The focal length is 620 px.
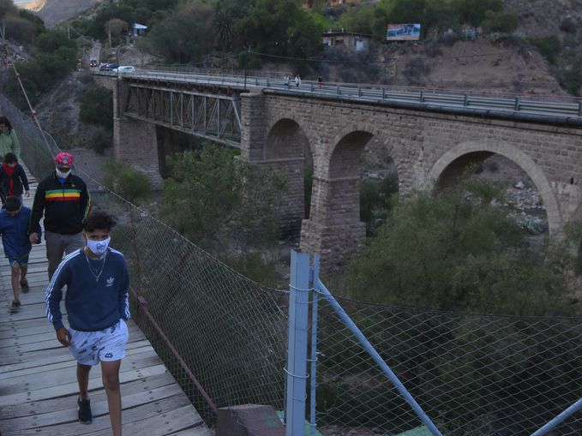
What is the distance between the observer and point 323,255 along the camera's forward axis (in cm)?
2333

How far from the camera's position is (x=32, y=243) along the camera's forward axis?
17.8 ft

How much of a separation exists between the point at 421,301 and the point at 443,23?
144 feet

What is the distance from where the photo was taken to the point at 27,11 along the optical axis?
63367mm

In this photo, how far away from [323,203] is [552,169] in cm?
955

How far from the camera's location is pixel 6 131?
285 inches

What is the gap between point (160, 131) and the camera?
40.9m

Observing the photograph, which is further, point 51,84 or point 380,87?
point 51,84

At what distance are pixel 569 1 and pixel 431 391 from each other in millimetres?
64436

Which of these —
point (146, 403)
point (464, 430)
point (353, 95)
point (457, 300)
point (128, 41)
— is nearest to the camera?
point (146, 403)

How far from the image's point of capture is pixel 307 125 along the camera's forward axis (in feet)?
76.7

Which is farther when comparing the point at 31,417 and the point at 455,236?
the point at 455,236

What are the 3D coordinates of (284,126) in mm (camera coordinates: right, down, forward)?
(-296, -3793, 25636)

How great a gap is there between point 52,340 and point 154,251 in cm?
119

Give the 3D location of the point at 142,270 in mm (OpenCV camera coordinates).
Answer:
(-1492, 527, 6164)

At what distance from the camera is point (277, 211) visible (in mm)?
27273

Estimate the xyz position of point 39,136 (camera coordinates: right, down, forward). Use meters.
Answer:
(-4.63, -1.49, 11.01)

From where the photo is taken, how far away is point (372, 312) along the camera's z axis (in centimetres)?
1095

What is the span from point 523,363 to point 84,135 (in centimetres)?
3793

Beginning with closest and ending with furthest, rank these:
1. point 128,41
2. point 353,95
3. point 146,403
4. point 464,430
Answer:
1. point 146,403
2. point 464,430
3. point 353,95
4. point 128,41

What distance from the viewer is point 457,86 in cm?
4745

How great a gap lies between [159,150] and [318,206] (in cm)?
2042

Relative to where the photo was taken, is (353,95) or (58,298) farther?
(353,95)
